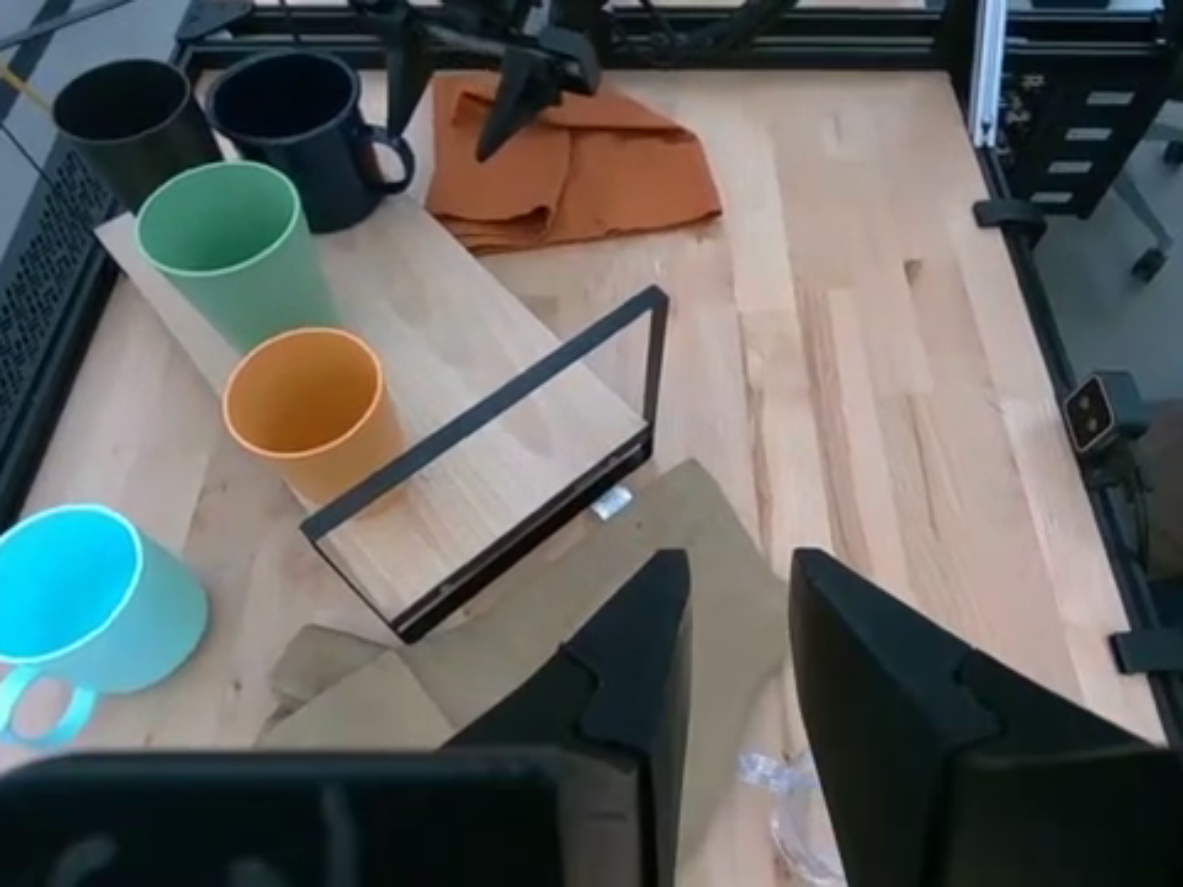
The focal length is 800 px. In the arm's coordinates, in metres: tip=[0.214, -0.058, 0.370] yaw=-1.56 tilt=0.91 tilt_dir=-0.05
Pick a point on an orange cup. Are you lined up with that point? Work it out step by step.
Orange cup: pixel (309, 415)
Spot straight below the gripper: (641, 857)
Gap right in the image ≈ -0.196 m
Gap up in the image ≈ 0.214 m
Image right, in the arm's axes = (cos(yaw), sin(yaw)) = (cos(-1.56), sin(-1.56)) = (0.011, -1.000)
Image up, in the arm's axes = (-sin(yaw), cos(yaw)) = (1.000, 0.011)
Move = gap right × image right + gap up × image up = -0.196 × (0.011, -1.000) + 0.214 × (1.000, 0.011) = (0.212, 0.198) m
Target = tip + move = (0.214, -0.058) + (0.212, 0.198) = (0.426, 0.140) m
Distance to move = √(0.212² + 0.198²) = 0.290 m
Lined up (within 0.02 m)? 0.290 ≥ 0.02, so no
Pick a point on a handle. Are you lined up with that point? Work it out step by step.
Handle: pixel (8, 691)
Spot straight below the gripper: (641, 857)
Gap right in the image ≈ -0.316 m
Gap up in the image ≈ 0.064 m
Image right, in the arm's axes = (cos(yaw), sin(yaw)) = (cos(-1.56), sin(-1.56)) = (0.011, -1.000)
Image up, in the arm's axes = (-sin(yaw), cos(yaw)) = (1.000, 0.011)
Move = gap right × image right + gap up × image up = -0.316 × (0.011, -1.000) + 0.064 × (1.000, 0.011) = (0.061, 0.317) m
Target = tip + move = (0.214, -0.058) + (0.061, 0.317) = (0.275, 0.259) m
Distance to move = √(0.061² + 0.317²) = 0.323 m
Lined up (within 0.02 m)? 0.323 ≥ 0.02, so no
